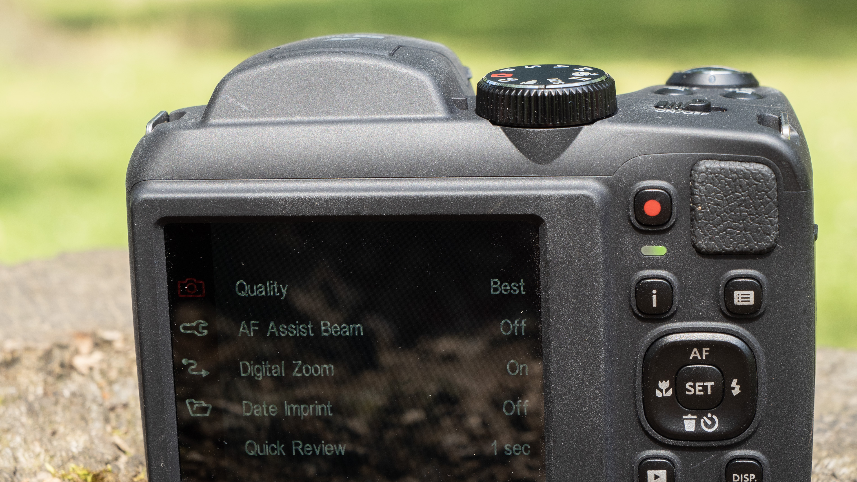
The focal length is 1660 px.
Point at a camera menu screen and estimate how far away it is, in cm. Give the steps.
Position in the image: (357, 355)
Opposite edges: (172, 341), (539, 362)
Size in the image = sqrt((539 - 172)^2 + (362 - 341)^2) = 368 px
Physical size ≈ 6.2 cm
Depth = focal length * physical size / size in the image = 1660 * 6.2 / 368 = 28.0 cm
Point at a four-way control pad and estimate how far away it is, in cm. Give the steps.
Position in the image: (699, 387)
Opposite edges: (642, 383), (756, 389)
Size in the image = sqrt((756 - 642)^2 + (389 - 383)^2) = 114 px
Physical size ≈ 1.9 cm
Depth = focal length * physical size / size in the image = 1660 * 1.9 / 114 = 27.7 cm
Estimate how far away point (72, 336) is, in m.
0.36
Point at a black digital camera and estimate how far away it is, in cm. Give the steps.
Position in the image: (471, 295)
Opposite edges: (136, 281), (812, 309)
Size in the image = sqrt((812 - 136)^2 + (309 - 281)^2) = 677 px
Physical size ≈ 11.4 cm
Depth = focal length * physical size / size in the image = 1660 * 11.4 / 677 = 28.0 cm
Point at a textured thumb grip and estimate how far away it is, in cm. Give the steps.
Position in the image: (734, 207)
Opposite edges: (724, 162), (743, 254)
Size in the image = sqrt((743 - 724)^2 + (254 - 162)^2) = 94 px
Physical size ≈ 1.5 cm
Depth = focal length * physical size / size in the image = 1660 * 1.5 / 94 = 26.5 cm
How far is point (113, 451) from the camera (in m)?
0.32
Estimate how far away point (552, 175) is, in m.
0.27
